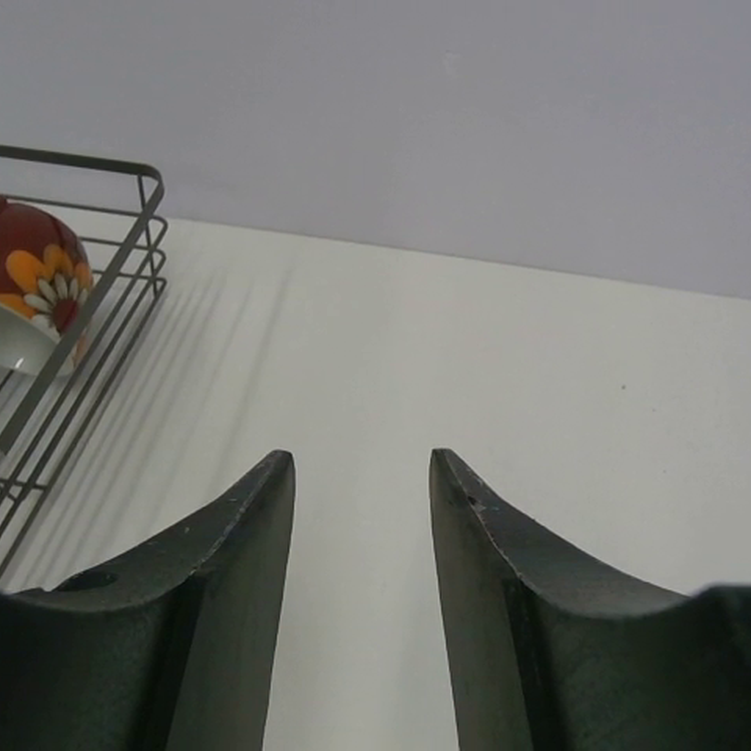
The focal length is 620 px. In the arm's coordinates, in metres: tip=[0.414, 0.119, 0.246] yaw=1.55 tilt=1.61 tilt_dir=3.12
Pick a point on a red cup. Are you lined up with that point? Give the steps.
Red cup: pixel (25, 266)
Going straight down, the gripper lands at: (354, 713)
Offset right in the image ≈ -0.192 m
Offset up in the image ≈ 0.198 m
Image right, in the arm's axes = (cos(yaw), sin(yaw)) = (cos(1.55), sin(1.55)) = (0.021, 1.000)
Image up, in the arm's axes = (-sin(yaw), cos(yaw)) = (-1.000, 0.021)
Move = offset right × image right + offset up × image up = -0.192 × (0.021, 1.000) + 0.198 × (-1.000, 0.021) = (-0.202, -0.188) m
Goal = tip + move = (0.414, 0.119) + (-0.202, -0.188) = (0.212, -0.069) m
Length of the move = √((-0.202)² + (-0.188)²) = 0.276 m
Lined up (within 0.02 m)? 0.276 ≥ 0.02, so no
